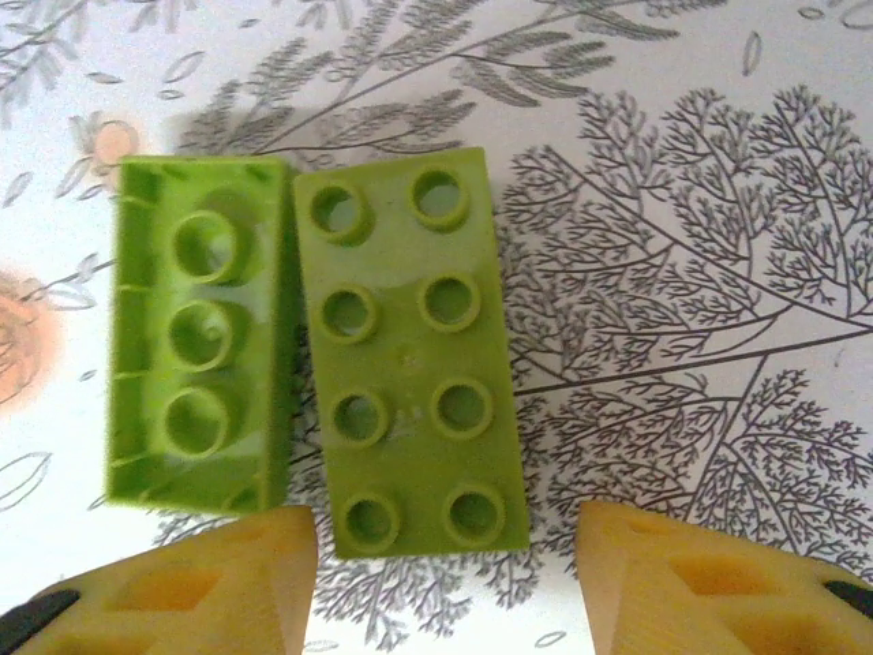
How much jaw opening does the studs-up lime lego at column 398, row 244 require (centimeters)?
=> 3.1
From end to end, how long is the studs-up lime lego at column 398, row 244 (centimeters)?
=> 6.3
What's the depth to the studs-up lime lego at column 398, row 244 (centimeters)?
=> 8.5
